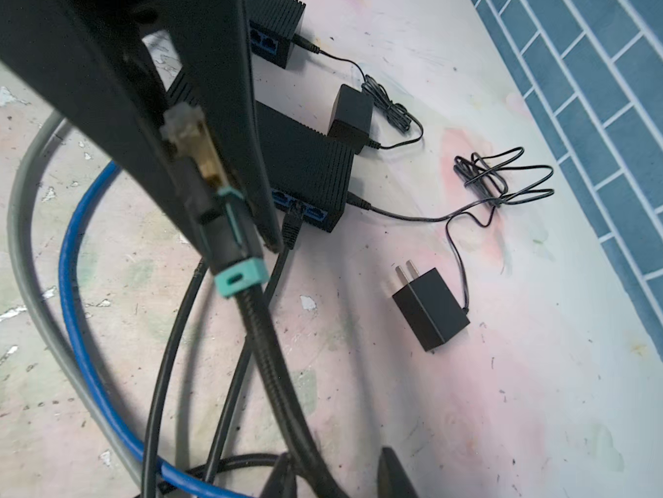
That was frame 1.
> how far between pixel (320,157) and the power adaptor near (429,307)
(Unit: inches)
5.4 inches
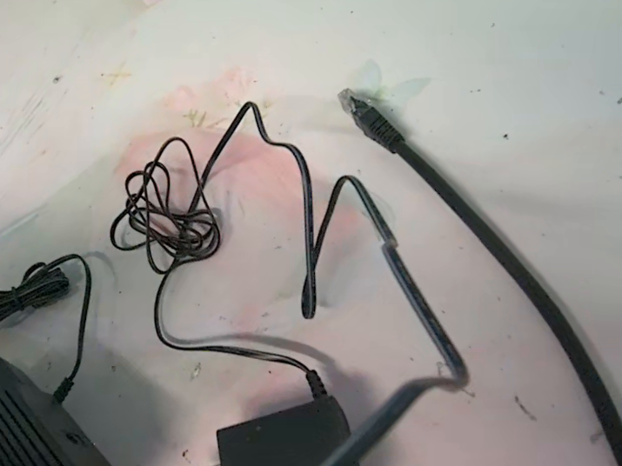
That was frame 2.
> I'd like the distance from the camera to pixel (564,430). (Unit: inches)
9.0 inches
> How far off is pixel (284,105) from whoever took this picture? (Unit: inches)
13.8 inches
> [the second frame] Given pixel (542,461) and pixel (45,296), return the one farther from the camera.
Pixel (45,296)
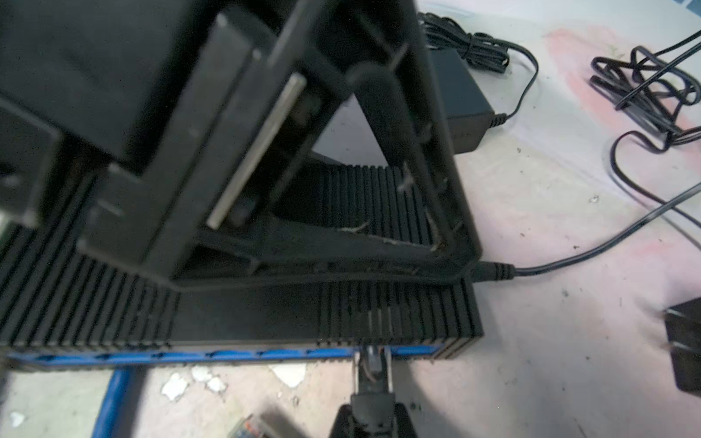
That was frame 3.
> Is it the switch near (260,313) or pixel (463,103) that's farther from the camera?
Pixel (463,103)
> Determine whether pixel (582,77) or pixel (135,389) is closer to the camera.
Pixel (135,389)
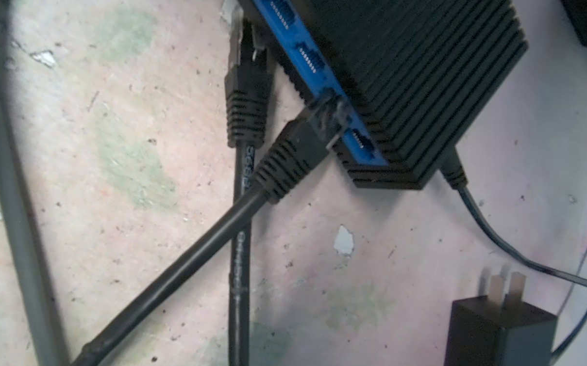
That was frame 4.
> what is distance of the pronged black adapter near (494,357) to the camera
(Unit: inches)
6.1 inches
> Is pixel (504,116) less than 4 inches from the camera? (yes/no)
No
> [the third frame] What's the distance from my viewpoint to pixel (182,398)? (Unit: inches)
3.9 inches
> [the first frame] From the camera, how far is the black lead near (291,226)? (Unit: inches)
9.4 inches
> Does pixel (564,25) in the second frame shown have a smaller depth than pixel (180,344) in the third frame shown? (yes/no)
No
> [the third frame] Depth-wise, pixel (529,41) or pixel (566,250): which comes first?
Pixel (566,250)
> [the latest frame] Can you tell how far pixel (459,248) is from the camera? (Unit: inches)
6.8 inches
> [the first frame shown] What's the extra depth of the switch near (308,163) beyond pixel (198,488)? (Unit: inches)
4.3 inches
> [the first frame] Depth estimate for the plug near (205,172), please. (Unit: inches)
3.1 inches
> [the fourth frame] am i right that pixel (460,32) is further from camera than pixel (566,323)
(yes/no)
No
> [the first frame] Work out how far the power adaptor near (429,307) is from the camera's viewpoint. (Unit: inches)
9.6 inches
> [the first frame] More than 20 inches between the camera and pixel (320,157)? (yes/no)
No
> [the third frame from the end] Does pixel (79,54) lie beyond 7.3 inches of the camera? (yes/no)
Yes
